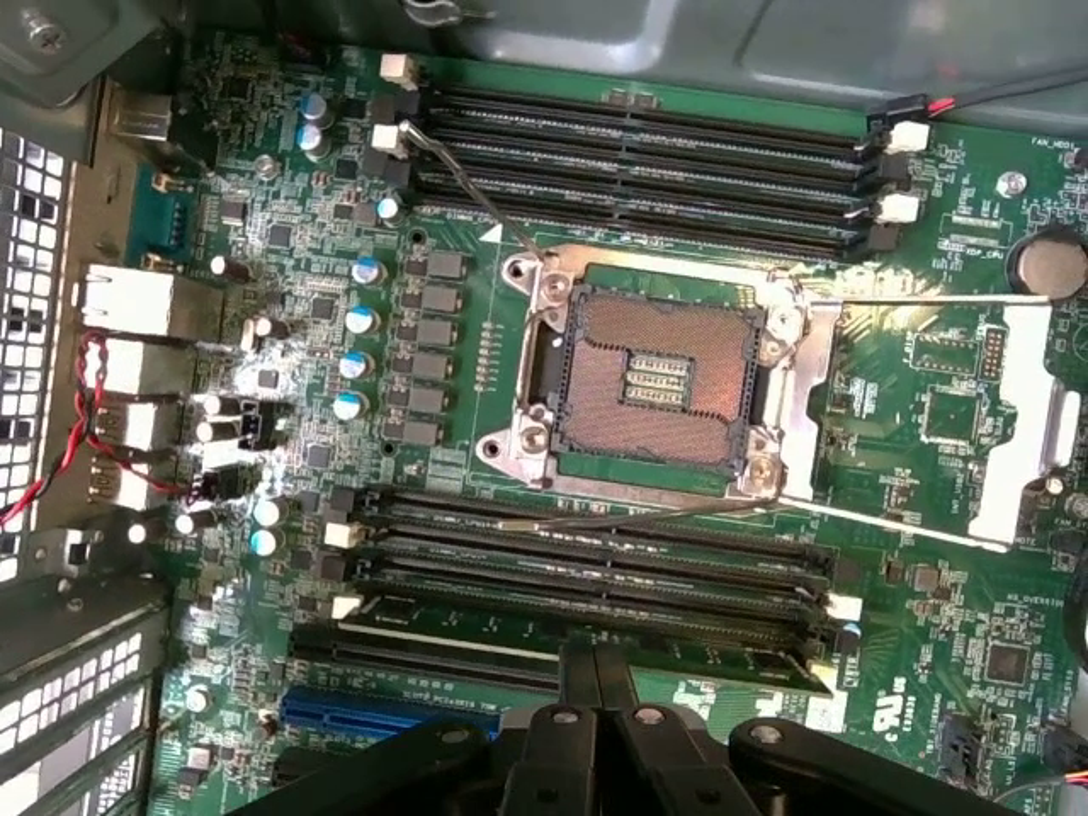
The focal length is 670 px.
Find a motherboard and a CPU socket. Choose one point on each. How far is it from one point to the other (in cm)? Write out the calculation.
Motherboard: at (787, 323), depth ≈ 20.3 cm
CPU socket: at (629, 374), depth ≈ 20.7 cm
Gap across the image ≈ 5.0 cm
Depth gap = 20.7 − 20.3 = 0.4 cm
Straight-line distance = √(gap across the image² + depth gap²) = √(5.0² + 0.4²) = 5.0 cm
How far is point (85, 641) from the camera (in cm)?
17.6
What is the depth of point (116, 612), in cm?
19.2
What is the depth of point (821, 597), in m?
0.194
